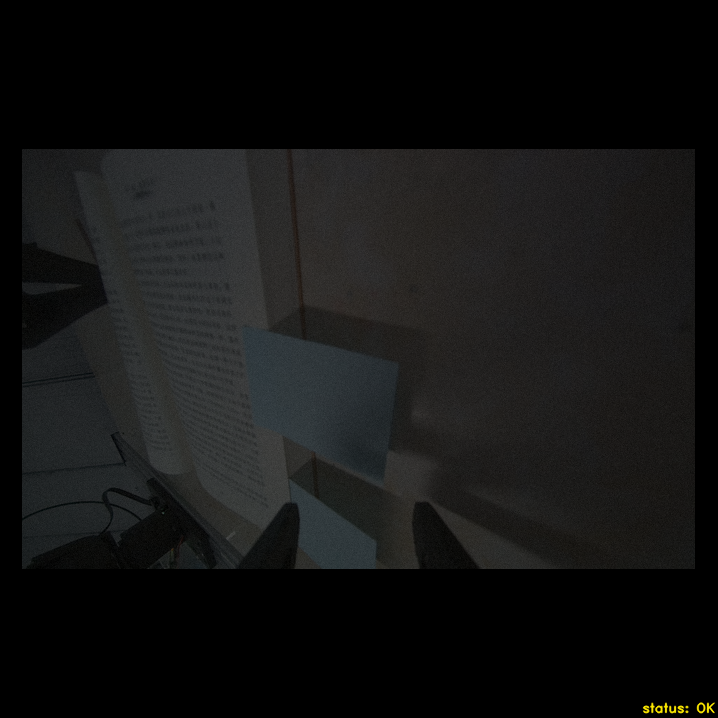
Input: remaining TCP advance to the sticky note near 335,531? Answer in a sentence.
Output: Ignoring sideways offset, the sticky note near 335,531 is ahead of the fingertips along the approach axis by 1.9 centimetres.
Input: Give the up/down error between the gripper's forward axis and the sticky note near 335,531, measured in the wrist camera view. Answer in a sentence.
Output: In end-effector coordinates, the vertical delta from the gripper's pointing axis to the sticky note near 335,531 is 4.8 centimetres down.
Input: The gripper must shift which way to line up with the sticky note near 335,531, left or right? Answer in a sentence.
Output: To reach the sticky note near 335,531, the hand has to go left.
